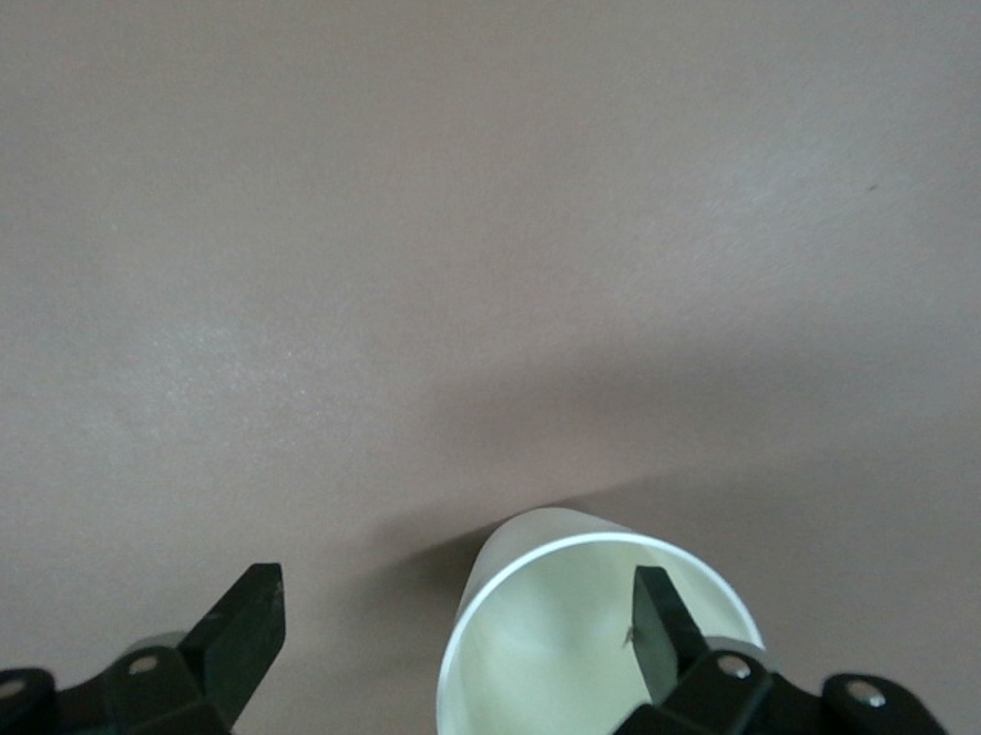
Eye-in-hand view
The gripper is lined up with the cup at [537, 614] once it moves 3 centimetres to the right and 3 centimetres down.
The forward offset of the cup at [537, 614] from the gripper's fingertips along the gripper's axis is 5 centimetres.
